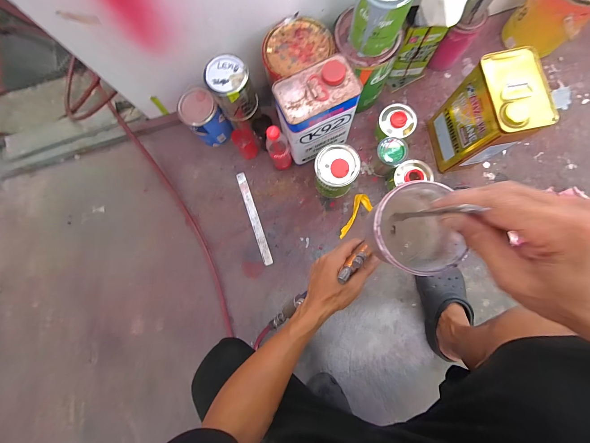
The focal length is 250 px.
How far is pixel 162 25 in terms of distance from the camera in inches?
21.68

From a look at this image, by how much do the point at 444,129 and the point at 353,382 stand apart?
2.353 feet

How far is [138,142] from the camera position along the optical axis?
783 mm

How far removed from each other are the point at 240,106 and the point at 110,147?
1.699ft

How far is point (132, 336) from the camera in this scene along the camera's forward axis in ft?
2.414

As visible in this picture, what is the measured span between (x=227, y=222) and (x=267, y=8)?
539mm

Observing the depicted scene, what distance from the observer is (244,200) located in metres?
0.753

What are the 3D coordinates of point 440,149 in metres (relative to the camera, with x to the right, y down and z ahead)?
(0.406, -0.202, 0.698)

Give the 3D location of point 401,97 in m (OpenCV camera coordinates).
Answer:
(0.327, -0.380, 0.766)

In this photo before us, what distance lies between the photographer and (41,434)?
0.815 meters

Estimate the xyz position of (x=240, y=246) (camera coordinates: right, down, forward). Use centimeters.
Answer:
(-16.1, 7.3, 73.0)

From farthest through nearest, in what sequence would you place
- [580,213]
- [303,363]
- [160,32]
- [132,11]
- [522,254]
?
[303,363] → [160,32] → [132,11] → [522,254] → [580,213]

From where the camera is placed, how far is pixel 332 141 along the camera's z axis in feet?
2.189

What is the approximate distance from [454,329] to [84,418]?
1062mm

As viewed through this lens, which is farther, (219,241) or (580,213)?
(219,241)

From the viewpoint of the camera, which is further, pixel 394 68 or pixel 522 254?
pixel 394 68

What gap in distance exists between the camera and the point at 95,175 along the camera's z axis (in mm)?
818

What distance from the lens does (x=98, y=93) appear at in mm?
862

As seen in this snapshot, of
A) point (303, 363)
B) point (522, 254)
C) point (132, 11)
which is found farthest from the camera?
point (303, 363)

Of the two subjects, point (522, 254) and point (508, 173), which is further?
point (508, 173)

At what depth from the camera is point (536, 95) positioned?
48.7 centimetres

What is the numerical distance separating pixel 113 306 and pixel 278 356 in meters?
0.699

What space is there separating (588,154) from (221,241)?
3.583 ft
